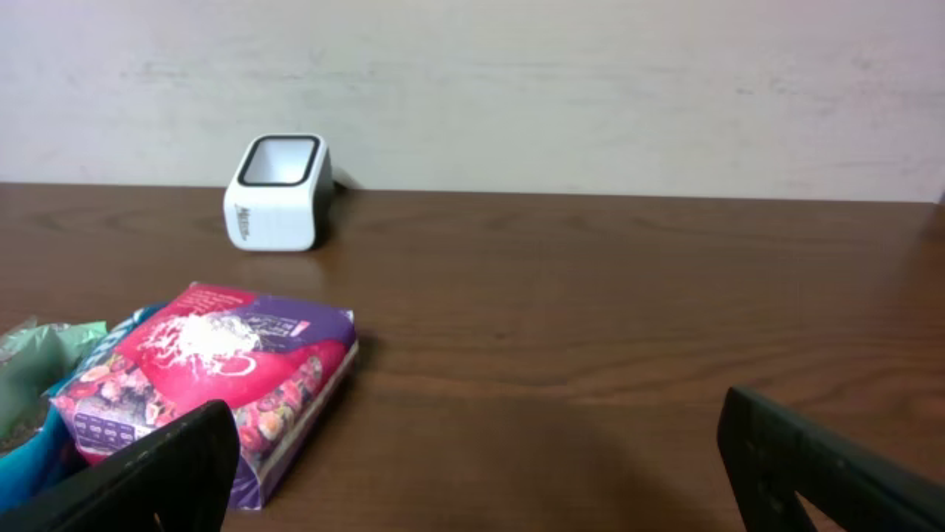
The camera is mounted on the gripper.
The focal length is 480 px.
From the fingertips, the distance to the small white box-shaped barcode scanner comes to 42 cm.
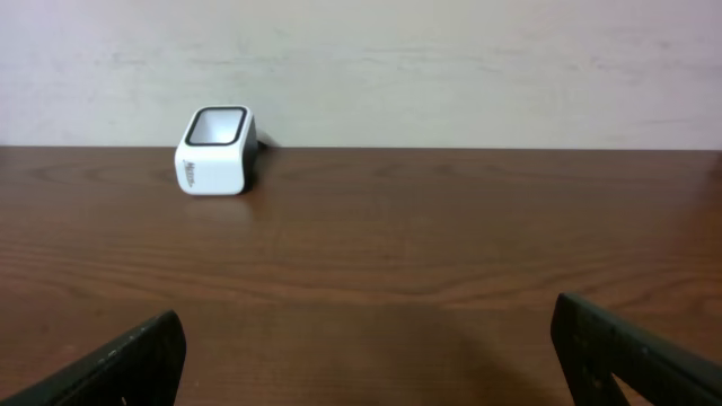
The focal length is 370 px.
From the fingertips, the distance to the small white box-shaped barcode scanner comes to 42 cm.
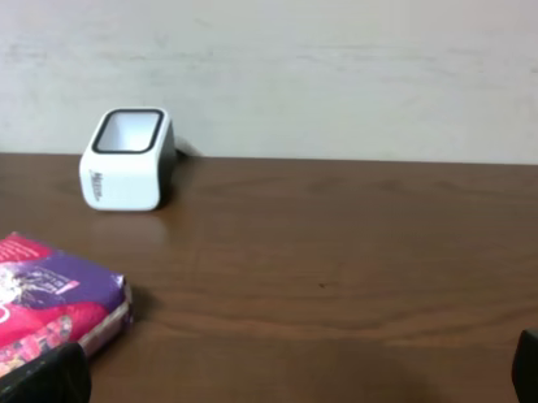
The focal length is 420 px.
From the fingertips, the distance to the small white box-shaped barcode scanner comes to 42 cm.
